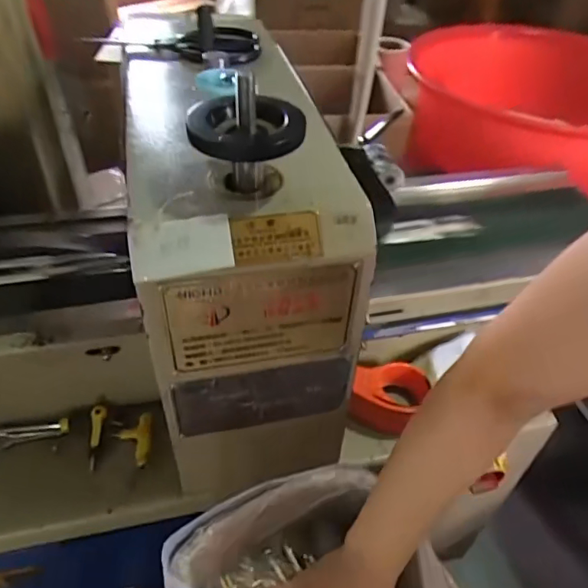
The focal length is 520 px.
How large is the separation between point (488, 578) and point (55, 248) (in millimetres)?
1230

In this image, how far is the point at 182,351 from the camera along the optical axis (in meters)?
0.48

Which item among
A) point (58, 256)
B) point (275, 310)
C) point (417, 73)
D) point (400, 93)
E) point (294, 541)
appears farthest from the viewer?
point (400, 93)

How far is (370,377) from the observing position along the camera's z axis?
2.512 ft

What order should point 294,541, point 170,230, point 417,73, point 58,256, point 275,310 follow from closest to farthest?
point 170,230 → point 275,310 → point 294,541 → point 58,256 → point 417,73

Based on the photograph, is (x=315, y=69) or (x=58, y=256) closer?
(x=58, y=256)

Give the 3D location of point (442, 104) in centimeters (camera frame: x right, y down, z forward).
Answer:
(30.6, -39.1, 106.9)

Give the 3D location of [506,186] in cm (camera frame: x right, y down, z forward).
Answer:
(39.9, -20.2, 97.2)

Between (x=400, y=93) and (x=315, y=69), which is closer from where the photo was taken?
(x=315, y=69)

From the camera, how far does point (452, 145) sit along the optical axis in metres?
1.13

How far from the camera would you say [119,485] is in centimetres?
67.3

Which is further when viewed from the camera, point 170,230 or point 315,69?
point 315,69

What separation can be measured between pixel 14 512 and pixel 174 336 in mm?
384

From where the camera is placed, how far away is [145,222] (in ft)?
1.33

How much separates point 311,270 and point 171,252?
0.12 metres

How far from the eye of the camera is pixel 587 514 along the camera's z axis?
4.181 feet

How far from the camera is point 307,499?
51.2 centimetres

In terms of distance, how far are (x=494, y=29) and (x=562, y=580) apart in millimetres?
1388

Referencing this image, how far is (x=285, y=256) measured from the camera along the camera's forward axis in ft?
1.42

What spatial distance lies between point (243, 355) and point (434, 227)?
19.34 inches

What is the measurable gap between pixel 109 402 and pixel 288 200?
434mm

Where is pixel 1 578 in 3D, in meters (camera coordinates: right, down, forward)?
(-0.391, 0.381, 0.694)

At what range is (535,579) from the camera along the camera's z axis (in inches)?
49.36
